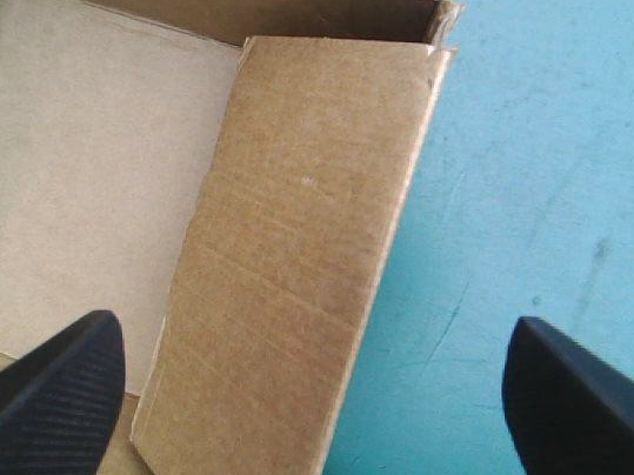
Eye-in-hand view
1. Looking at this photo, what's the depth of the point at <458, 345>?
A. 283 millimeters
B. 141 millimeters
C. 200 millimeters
A
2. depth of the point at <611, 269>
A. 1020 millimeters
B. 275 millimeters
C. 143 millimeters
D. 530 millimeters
B
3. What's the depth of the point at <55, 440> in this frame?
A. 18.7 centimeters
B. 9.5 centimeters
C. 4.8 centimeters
B
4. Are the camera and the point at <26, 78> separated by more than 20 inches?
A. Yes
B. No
B
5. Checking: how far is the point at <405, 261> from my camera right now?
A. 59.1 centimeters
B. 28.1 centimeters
B
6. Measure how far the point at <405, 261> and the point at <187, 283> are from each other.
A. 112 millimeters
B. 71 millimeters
A
